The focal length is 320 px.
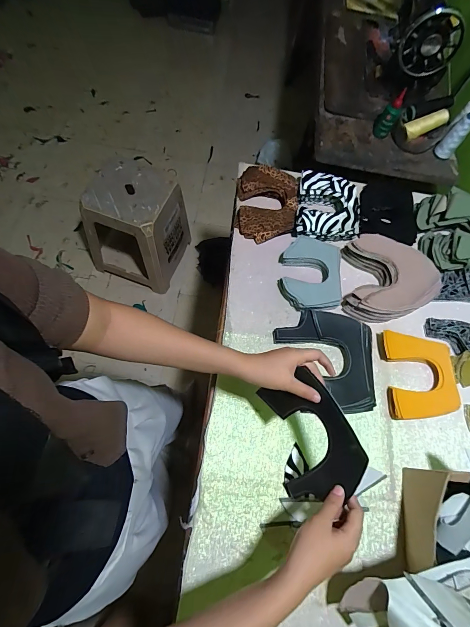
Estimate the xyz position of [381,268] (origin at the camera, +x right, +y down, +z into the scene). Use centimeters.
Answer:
(30.3, -9.3, 66.9)

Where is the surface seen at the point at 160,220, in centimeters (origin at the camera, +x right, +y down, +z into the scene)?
(-27.1, -33.7, 117.2)

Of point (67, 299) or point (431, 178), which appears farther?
point (431, 178)

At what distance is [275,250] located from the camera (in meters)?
0.703

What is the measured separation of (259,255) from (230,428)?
36.0cm

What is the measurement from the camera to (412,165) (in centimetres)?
84.6

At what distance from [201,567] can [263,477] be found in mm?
150

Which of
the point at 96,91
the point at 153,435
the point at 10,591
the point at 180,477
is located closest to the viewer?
the point at 10,591

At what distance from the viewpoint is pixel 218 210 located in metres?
1.571

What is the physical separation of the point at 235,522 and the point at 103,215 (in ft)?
3.233

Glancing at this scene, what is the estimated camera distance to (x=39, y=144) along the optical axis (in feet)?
5.345

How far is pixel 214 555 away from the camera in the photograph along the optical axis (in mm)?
476

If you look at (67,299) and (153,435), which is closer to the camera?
(67,299)

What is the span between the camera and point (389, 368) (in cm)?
61.5

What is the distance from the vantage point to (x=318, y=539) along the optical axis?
14.36 inches

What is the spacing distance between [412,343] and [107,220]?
982 millimetres

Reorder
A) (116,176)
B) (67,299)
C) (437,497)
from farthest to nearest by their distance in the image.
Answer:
(116,176)
(437,497)
(67,299)

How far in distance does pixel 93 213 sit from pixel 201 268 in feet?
1.693

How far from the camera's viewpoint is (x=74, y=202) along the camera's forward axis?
148.7 cm

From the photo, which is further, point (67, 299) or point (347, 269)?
point (347, 269)

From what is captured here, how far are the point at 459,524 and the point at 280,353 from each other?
34.0 cm

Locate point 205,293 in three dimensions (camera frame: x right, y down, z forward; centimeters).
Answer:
(-13.0, -8.8, 141.1)

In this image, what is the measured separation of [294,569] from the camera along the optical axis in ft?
1.144
